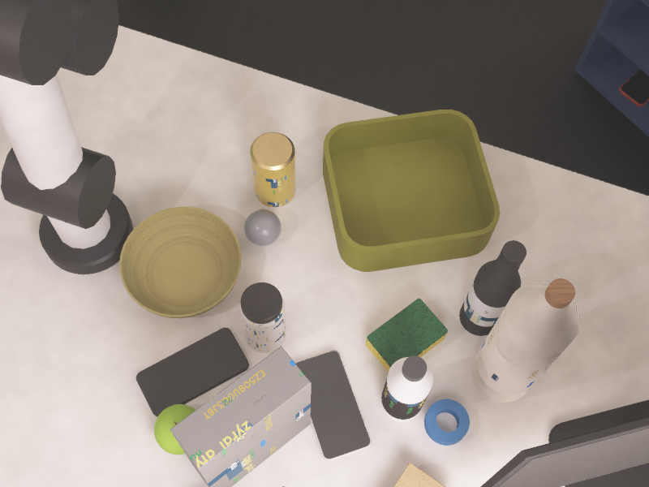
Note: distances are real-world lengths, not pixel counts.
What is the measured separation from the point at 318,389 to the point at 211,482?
0.222 metres

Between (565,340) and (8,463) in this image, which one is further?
(8,463)

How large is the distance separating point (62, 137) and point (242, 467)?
18.76 inches

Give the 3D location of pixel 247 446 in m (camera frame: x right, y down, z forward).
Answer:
(-0.093, 0.247, 1.004)

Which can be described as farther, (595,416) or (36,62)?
(595,416)

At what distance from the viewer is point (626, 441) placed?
0.776m

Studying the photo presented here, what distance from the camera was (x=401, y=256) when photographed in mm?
1230

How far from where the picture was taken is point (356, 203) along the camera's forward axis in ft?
4.303

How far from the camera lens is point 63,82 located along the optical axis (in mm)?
1404

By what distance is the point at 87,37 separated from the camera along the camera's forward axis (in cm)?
97.8

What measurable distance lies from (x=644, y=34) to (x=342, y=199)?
43.91 inches

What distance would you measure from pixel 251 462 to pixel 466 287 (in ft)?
1.374

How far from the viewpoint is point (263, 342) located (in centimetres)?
115.7

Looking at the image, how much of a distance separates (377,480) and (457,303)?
29.0 centimetres

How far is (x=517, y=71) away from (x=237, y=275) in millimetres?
1270

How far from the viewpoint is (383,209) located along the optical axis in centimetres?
130.7

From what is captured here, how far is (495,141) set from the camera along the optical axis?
6.835ft

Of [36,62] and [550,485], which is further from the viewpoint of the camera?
[550,485]

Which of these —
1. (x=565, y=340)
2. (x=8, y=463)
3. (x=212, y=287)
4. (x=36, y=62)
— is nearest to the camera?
(x=36, y=62)

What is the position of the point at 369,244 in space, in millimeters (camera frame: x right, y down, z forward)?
(70, 2, 1280)

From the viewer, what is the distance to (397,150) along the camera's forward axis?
4.447ft

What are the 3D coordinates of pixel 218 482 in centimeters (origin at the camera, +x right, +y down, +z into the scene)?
(-13.4, 30.2, 104.6)

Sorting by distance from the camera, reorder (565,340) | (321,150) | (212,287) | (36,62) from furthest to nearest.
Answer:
(321,150), (212,287), (565,340), (36,62)
